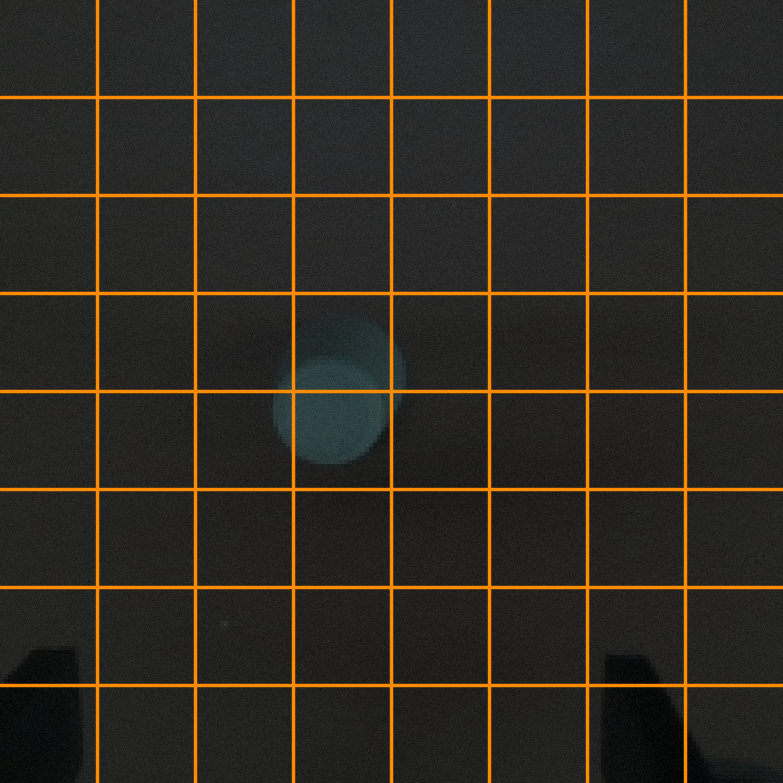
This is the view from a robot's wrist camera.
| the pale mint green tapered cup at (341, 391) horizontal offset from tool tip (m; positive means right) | -0.021 |
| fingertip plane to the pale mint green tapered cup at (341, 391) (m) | 0.282 |
